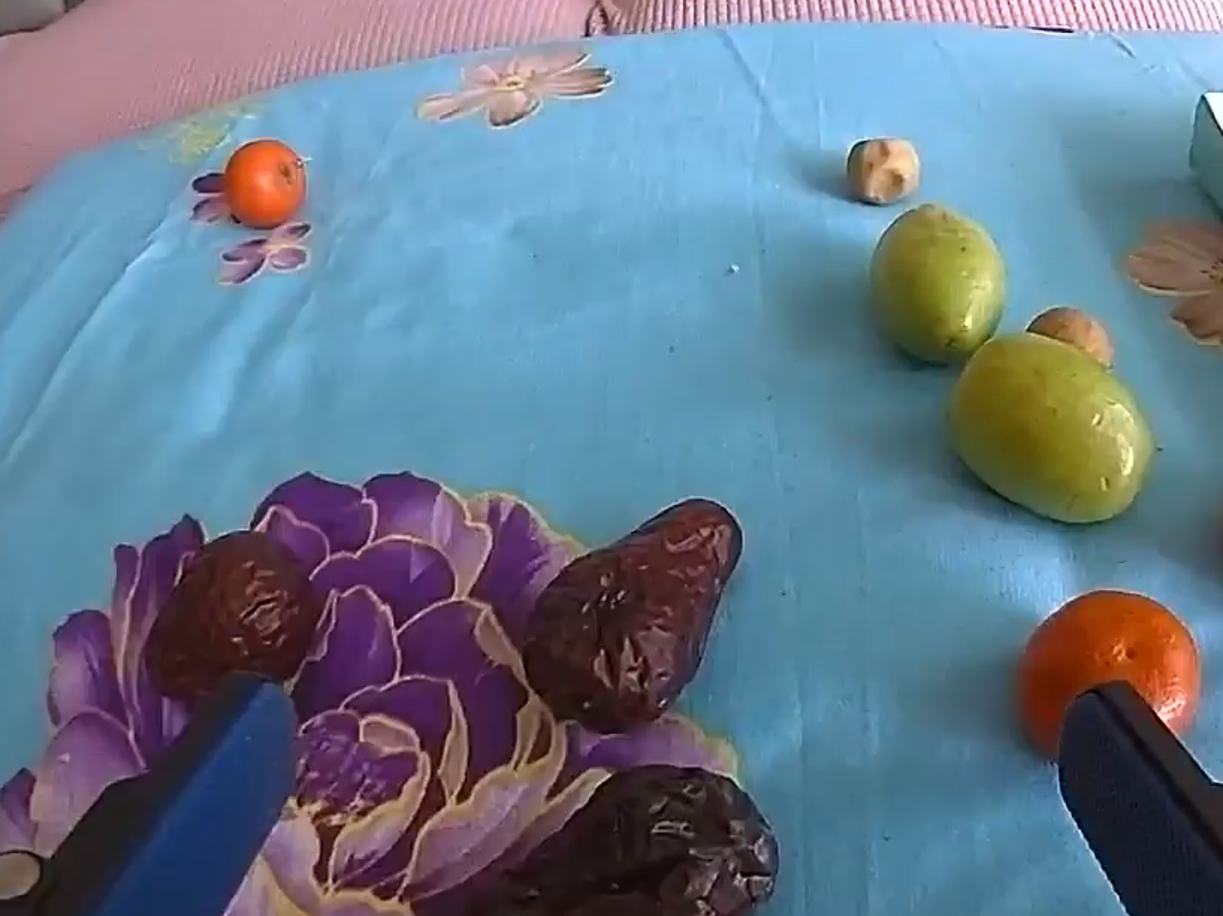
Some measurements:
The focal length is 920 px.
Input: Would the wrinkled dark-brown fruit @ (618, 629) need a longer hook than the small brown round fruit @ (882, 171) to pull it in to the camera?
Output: no
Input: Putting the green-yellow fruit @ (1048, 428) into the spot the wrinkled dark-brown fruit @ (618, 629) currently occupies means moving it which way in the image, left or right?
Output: left
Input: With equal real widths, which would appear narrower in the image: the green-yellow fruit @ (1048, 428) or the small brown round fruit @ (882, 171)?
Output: the small brown round fruit
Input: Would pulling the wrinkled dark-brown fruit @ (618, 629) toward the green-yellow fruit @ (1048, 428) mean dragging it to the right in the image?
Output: yes
